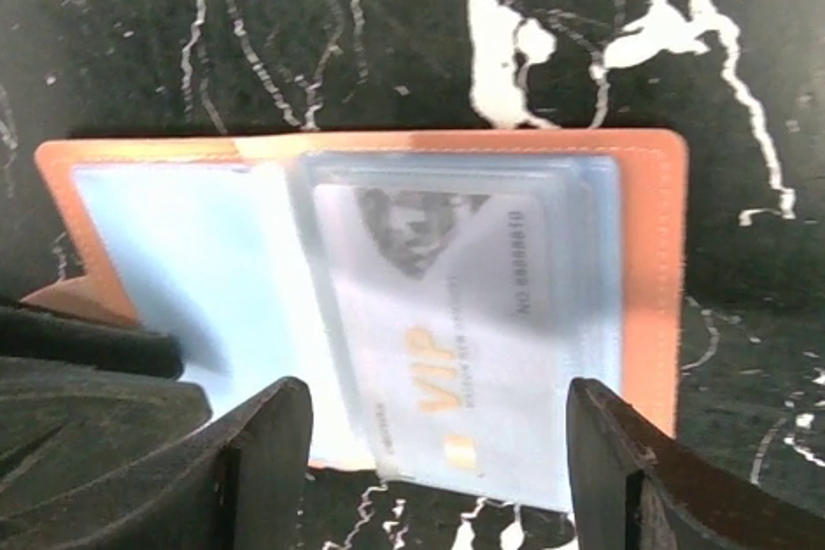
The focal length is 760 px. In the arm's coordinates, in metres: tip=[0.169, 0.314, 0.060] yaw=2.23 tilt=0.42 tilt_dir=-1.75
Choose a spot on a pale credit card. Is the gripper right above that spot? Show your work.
Pale credit card: pixel (437, 254)
Going straight down, the gripper lands at: (478, 305)
Offset right in the image ≈ -0.009 m
Offset up in the image ≈ 0.012 m
Image right, in the arm's axes = (cos(yaw), sin(yaw)) = (cos(2.23), sin(2.23)) = (-0.612, 0.790)
Image up, in the arm's axes = (-sin(yaw), cos(yaw)) = (-0.790, -0.612)
Move = offset right × image right + offset up × image up = -0.009 × (-0.612, 0.790) + 0.012 × (-0.790, -0.612) = (-0.004, -0.014) m
Target = tip + move = (0.169, 0.314) + (-0.004, -0.014) = (0.165, 0.300) m
Distance to move = √((-0.004)² + (-0.014)²) = 0.015 m
Lined up (within 0.02 m)? 0.015 < 0.02, so yes
